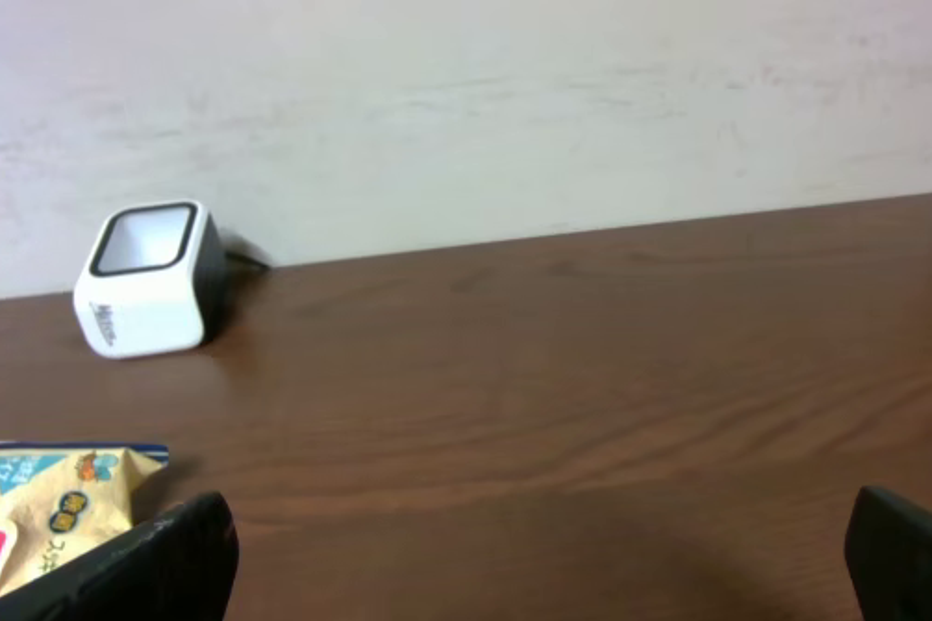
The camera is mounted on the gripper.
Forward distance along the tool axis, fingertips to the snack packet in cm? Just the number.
15.0

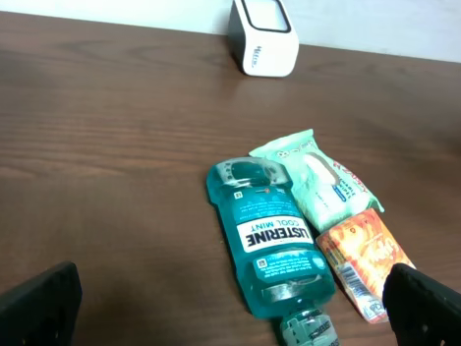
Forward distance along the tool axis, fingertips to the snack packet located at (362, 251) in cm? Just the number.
11.6

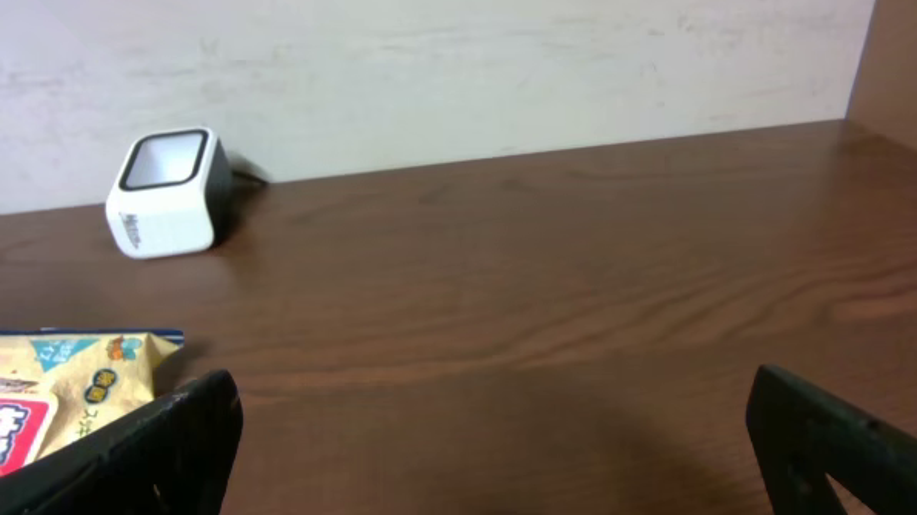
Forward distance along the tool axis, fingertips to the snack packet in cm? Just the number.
14.6

